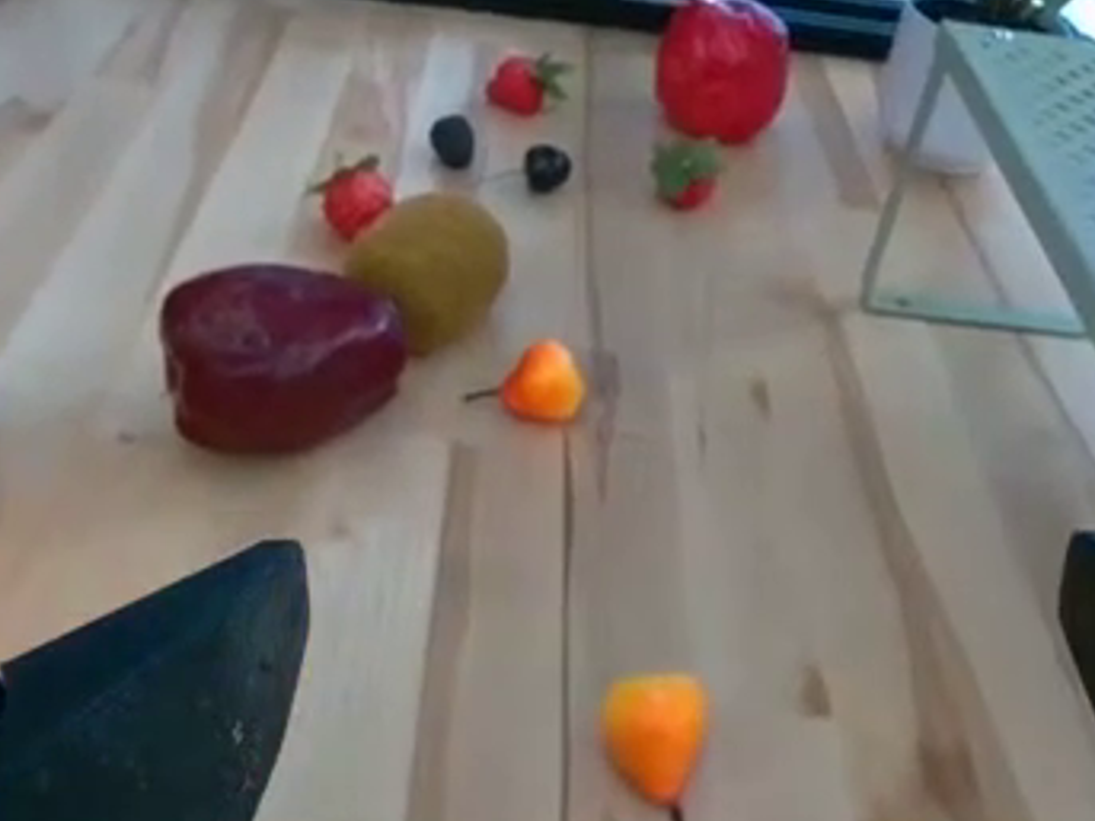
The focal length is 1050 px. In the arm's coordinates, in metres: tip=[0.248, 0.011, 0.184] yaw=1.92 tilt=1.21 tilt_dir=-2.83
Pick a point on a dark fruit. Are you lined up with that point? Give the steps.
Dark fruit: pixel (544, 164)
Where the gripper would land if it went straight down: below the image
Offset right in the image ≈ -0.032 m
Offset up in the image ≈ 0.413 m
Image right, in the arm's axes = (cos(yaw), sin(yaw)) = (cos(1.92), sin(1.92)) = (-0.342, 0.940)
Image up, in the arm's axes = (-sin(yaw), cos(yaw)) = (-0.940, -0.342)
Move = offset right * image right + offset up * image up = -0.032 * (-0.342, 0.940) + 0.413 * (-0.940, -0.342) = (-0.377, -0.171) m
New position = tip + move = (0.248, 0.011) + (-0.377, -0.171) = (-0.129, -0.160) m
Distance to move = sqrt((-0.377)^2 + (-0.171)^2) = 0.414 m
Lined up (within 0.02 m)? 0.414 >= 0.02, so no
